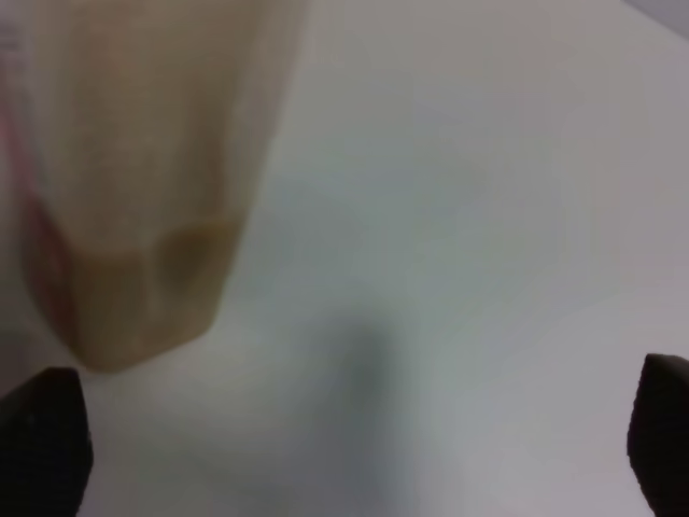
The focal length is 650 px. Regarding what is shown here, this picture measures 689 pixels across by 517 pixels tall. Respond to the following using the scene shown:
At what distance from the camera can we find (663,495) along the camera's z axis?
0.368 feet

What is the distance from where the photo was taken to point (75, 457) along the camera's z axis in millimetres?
114

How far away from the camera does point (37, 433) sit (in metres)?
0.101

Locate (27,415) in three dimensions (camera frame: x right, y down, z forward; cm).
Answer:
(-4.8, 2.3, 9.9)

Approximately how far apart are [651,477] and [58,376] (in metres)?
0.103

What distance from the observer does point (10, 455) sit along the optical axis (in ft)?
0.308

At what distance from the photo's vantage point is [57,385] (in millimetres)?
109

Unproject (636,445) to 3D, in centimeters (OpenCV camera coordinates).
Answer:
(5.3, 3.4, 12.1)

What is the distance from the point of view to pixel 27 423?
0.098 metres

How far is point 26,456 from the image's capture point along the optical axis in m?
0.098

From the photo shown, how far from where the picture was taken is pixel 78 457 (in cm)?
11.5
